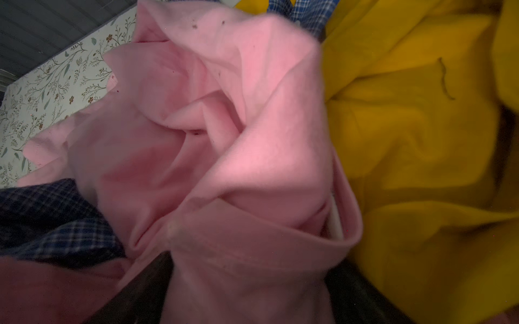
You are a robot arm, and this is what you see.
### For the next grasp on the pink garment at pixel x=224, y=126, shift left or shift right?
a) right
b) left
b)

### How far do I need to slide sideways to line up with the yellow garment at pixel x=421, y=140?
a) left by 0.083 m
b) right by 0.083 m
b)

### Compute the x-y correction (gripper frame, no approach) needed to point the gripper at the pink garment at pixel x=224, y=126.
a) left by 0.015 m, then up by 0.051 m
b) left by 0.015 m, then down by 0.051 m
a)

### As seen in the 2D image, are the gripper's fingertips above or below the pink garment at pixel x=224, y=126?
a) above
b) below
b)

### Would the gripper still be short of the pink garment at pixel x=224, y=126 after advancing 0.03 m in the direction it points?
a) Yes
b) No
a)

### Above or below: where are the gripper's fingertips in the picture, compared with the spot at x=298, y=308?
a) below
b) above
b)

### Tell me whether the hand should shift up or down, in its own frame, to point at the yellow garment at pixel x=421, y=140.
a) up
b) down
a)

